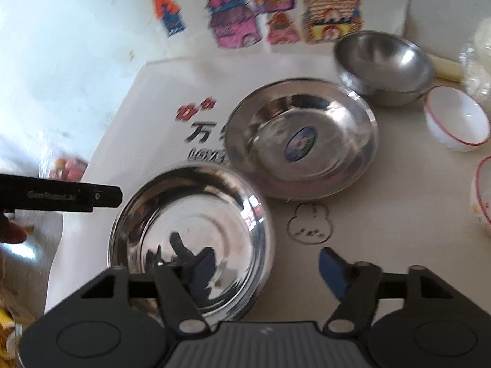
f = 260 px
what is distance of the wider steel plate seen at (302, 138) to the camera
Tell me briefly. Approximately 27.2 centimeters.
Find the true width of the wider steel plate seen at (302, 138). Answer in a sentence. It measures about 15.6 centimeters.
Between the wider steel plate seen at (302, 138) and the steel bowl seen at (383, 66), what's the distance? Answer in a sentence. I get 14.4 centimeters.
